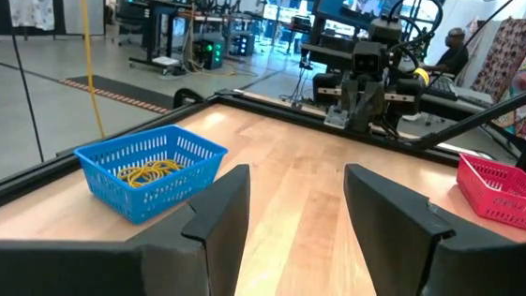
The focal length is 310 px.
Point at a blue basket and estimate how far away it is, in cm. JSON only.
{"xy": [166, 142], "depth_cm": 45.4}
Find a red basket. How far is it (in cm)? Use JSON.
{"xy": [507, 198], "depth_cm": 45.5}
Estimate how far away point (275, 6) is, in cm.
508.5
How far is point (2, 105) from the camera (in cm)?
243.0
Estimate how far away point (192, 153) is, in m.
0.441
